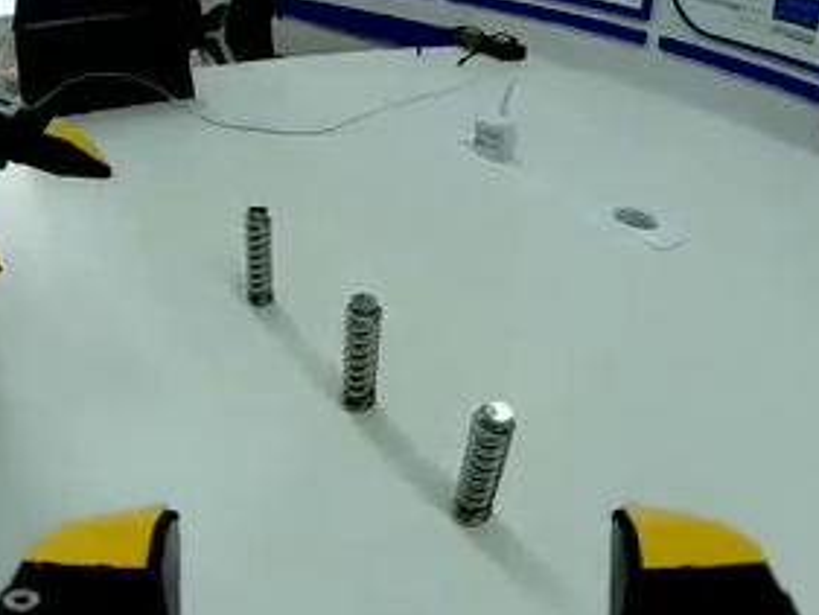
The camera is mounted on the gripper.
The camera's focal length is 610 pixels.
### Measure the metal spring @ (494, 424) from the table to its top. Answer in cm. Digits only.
5.8

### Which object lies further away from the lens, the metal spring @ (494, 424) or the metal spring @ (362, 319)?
metal spring @ (362, 319)

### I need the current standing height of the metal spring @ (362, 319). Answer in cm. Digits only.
5.6

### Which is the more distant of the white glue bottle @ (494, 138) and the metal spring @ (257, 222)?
white glue bottle

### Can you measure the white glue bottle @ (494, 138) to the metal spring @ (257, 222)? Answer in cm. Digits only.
32.0

